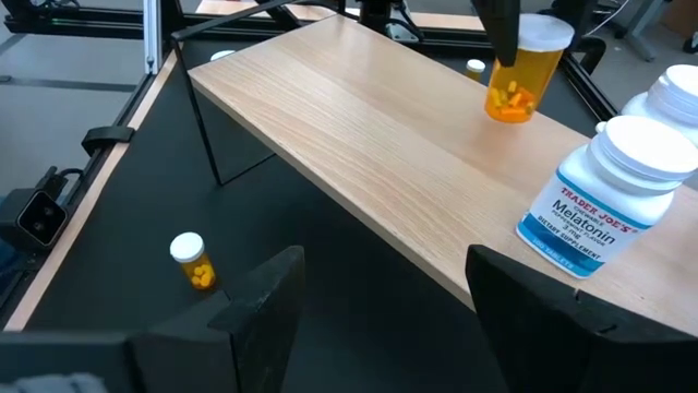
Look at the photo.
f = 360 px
If a scanner swept across the photo starting from its left edge, which would it reach first, the white cap at x=188, y=243 or the white bottle at x=604, y=198?
A) the white bottle
B) the white cap
Answer: B
If the white bottle at x=604, y=198 started tipping sideways toward the white cap at x=188, y=243, which side of the white bottle at x=604, y=198, right or left as the camera sees it, would need a brace?
A) left
B) right
Answer: A
To bring the camera into contact with one of the white cap at x=188, y=243 or the white bottle at x=604, y=198, which needs less travel?
A) the white cap
B) the white bottle
Answer: B
